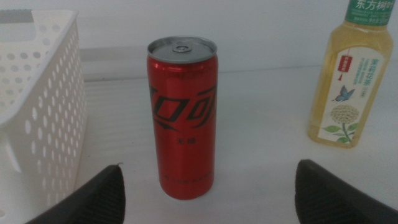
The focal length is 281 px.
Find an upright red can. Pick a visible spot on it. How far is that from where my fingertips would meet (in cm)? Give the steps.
Where the fingertips would meet: pixel (210, 181), depth ~ 11.9 cm
Upright red can: pixel (183, 115), depth ~ 21.2 cm
Ahead = object depth - fingertip depth = 21.2 - 11.9 = 9.3 cm
Right of the fingertips ~ -1.8 cm
Down from the fingertips ~ -2.7 cm
Distance = sqrt(ahead**2 + right**2 + down**2) = sqrt(9.3**2 + (-1.8)**2 + (-2.7)**2) = 9.8 cm
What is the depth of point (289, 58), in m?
0.55
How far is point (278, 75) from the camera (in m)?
0.53
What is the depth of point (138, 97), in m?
0.45
